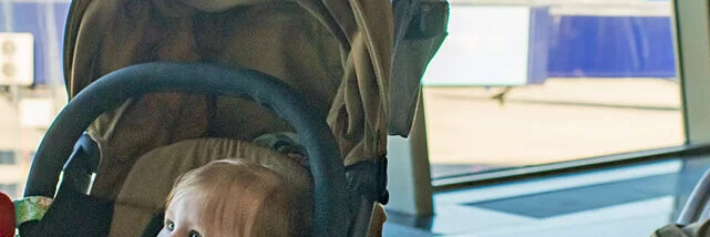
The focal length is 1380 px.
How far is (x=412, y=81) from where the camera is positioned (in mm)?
2215

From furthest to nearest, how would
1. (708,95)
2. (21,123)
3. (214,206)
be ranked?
1. (708,95)
2. (21,123)
3. (214,206)

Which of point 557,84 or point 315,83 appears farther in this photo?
point 557,84

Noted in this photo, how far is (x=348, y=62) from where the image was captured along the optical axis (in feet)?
6.59

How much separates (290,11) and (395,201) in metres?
3.18

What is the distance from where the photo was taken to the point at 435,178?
6.04m

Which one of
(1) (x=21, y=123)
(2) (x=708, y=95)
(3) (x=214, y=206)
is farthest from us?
(2) (x=708, y=95)

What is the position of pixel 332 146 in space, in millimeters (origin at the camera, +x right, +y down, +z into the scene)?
(-30, 39, 1902)

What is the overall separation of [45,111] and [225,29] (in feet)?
10.3

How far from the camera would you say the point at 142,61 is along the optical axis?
2.19 metres

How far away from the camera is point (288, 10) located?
7.25 feet

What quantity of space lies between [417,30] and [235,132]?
1.10 feet

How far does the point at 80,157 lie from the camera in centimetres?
214

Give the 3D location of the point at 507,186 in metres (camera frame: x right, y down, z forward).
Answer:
(0.69, 0.31, 6.20)

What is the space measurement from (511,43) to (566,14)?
0.49 metres

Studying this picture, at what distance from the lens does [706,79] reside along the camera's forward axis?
23.8 feet

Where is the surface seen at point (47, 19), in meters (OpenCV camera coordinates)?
(-1.14, -0.37, 5.17)

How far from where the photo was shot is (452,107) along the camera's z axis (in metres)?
6.62

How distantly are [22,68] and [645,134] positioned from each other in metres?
3.62

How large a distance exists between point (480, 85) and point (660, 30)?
127 cm

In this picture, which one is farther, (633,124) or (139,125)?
(633,124)

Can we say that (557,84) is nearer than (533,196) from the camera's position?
No

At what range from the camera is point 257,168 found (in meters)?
2.00
